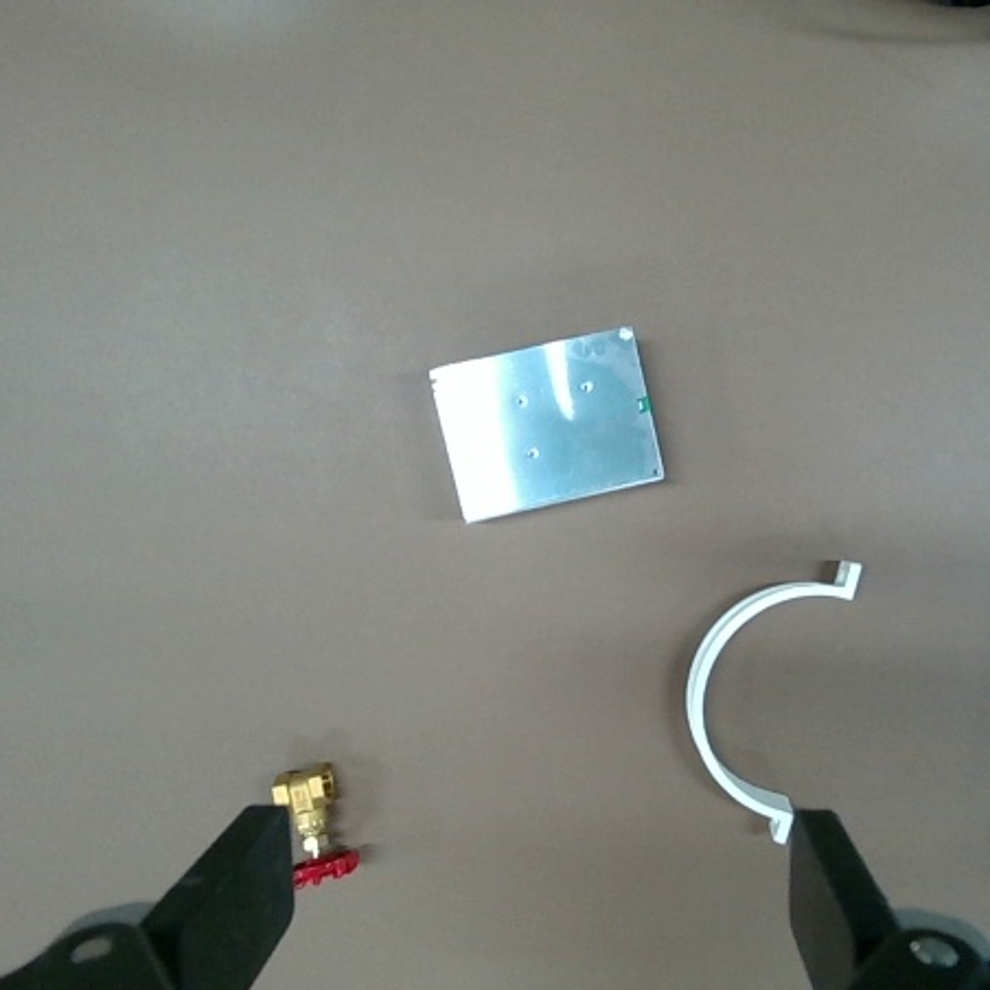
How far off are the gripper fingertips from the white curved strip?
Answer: 44.7 cm
